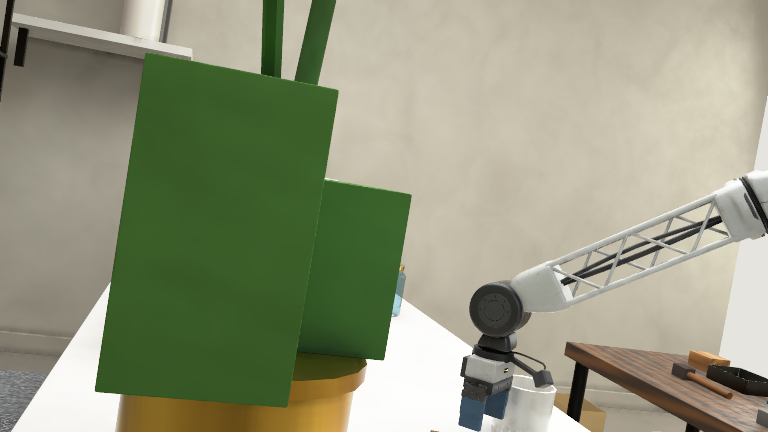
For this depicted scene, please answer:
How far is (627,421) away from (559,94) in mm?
2029

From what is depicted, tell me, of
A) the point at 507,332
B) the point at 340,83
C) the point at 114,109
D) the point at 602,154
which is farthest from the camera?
the point at 602,154

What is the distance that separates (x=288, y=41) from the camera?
4075 mm

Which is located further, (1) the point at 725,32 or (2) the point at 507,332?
(1) the point at 725,32

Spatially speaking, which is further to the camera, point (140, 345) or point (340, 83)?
point (340, 83)

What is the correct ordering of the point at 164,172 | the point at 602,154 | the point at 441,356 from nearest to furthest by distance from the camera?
the point at 164,172 < the point at 441,356 < the point at 602,154

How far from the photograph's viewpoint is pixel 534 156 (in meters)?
4.496

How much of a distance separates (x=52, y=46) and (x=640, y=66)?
342.2 cm

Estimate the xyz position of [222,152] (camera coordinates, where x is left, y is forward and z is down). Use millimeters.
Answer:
(134, 609, -53)

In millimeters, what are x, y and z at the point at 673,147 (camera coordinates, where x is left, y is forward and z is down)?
(-1861, 4730, -440)

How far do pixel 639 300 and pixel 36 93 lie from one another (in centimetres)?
376.6

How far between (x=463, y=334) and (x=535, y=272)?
3355 millimetres

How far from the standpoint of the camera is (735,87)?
15.768 ft

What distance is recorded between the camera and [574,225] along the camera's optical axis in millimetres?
4602

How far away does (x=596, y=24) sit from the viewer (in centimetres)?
452.5

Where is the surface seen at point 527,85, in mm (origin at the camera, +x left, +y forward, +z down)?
(-867, 4446, -789)

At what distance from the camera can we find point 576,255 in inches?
46.05

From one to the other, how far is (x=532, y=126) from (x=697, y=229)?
134.72 inches

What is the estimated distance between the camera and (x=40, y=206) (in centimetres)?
383.3

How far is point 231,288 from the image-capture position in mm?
620

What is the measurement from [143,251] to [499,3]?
13.352 feet

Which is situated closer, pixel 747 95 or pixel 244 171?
pixel 244 171

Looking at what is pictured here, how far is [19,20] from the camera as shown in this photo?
3.303 meters
